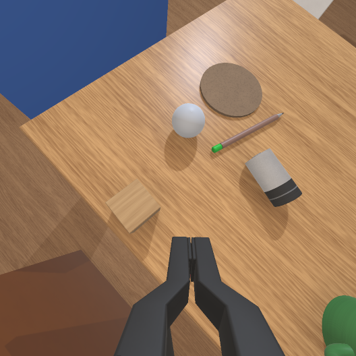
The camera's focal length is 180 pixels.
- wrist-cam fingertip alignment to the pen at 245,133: Right: 81 millimetres / up: 36 millimetres.
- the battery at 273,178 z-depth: 196 millimetres.
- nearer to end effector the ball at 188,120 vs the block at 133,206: The block.
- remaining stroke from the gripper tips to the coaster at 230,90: 203 millimetres.
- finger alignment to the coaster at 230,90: Right: 68 millimetres / up: 86 millimetres.
